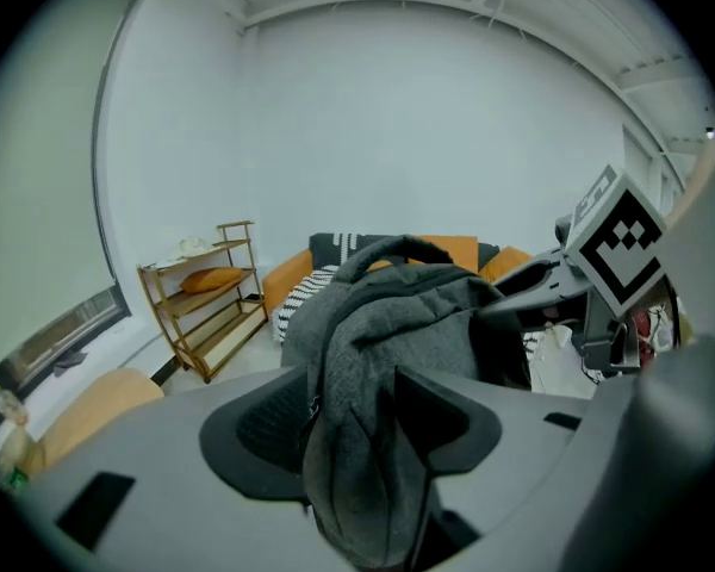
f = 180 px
From the camera's viewpoint, the farther of the surface at (267, 162) and the surface at (229, 275) is the surface at (267, 162).
Between the surface at (348, 188) and the surface at (273, 310), the object deeper in the scene is the surface at (348, 188).
Of the two, the surface at (223, 155) and the surface at (244, 285), the one nearest the camera is the surface at (223, 155).
